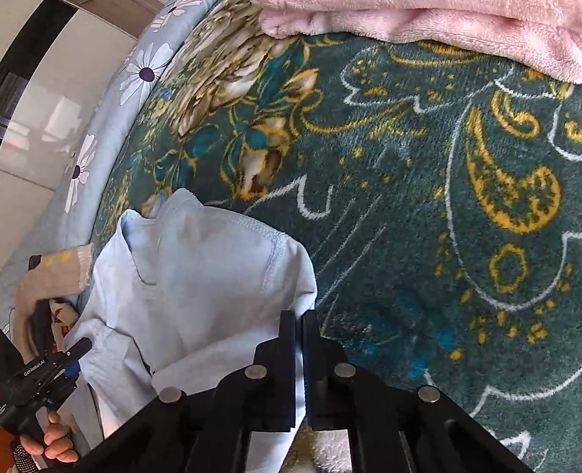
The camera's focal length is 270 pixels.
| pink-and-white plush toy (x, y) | Not visible. |
| farther from camera (the spot at [73, 199] vs the spot at [251, 95]) | spot at [73, 199] |
| pixel of the blanket | [472, 209] |
| which nearer the spot at [386, 236] or the spot at [185, 191] | spot at [386, 236] |
